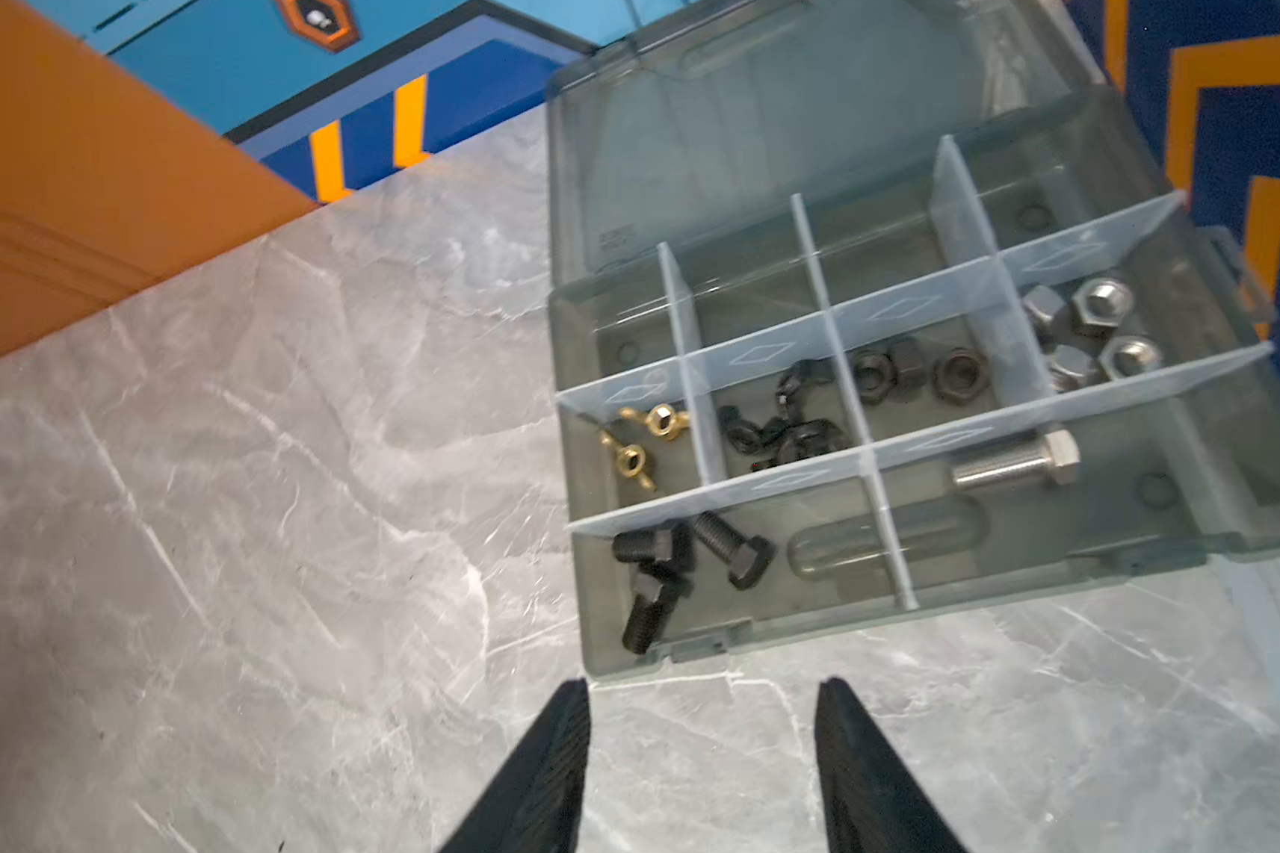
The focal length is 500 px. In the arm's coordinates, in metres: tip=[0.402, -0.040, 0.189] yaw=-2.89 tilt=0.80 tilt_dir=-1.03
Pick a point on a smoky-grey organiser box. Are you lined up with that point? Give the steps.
Smoky-grey organiser box: pixel (1009, 588)
Going straight down, the gripper lands at: (783, 634)
Error right in the picture ≈ 0.096 m
Error up in the picture ≈ 0.018 m
Picture right, in the arm's axes = (cos(yaw), sin(yaw)) = (cos(-2.89), sin(-2.89)) = (-0.969, -0.249)
Picture up, in the arm's axes = (-sin(yaw), cos(yaw)) = (0.249, -0.969)
Move = error right × picture right + error up × picture up = 0.096 × (-0.969, -0.249) + 0.018 × (0.249, -0.969) = (-0.089, -0.041) m
Goal = tip + move = (0.402, -0.040) + (-0.089, -0.041) = (0.313, -0.081) m
Length of the move = √((-0.089)² + (-0.041)²) = 0.098 m
Lined up (within 0.02 m)? 0.098 ≥ 0.02, so no
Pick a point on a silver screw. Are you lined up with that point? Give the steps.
Silver screw: pixel (1017, 460)
Going straight down, the gripper lands at: (783, 634)
Error right in the picture ≈ 0.109 m
Error up in the picture ≈ 0.071 m
Picture right, in the arm's axes = (cos(yaw), sin(yaw)) = (cos(-2.89), sin(-2.89)) = (-0.969, -0.249)
Picture up, in the arm's axes = (-sin(yaw), cos(yaw)) = (0.249, -0.969)
Move = error right × picture right + error up × picture up = 0.109 × (-0.969, -0.249) + 0.071 × (0.249, -0.969) = (-0.088, -0.096) m
Goal = tip + move = (0.402, -0.040) + (-0.088, -0.096) = (0.314, -0.136) m
Length of the move = √((-0.088)² + (-0.096)²) = 0.130 m
Lined up (within 0.02 m)? 0.130 ≥ 0.02, so no
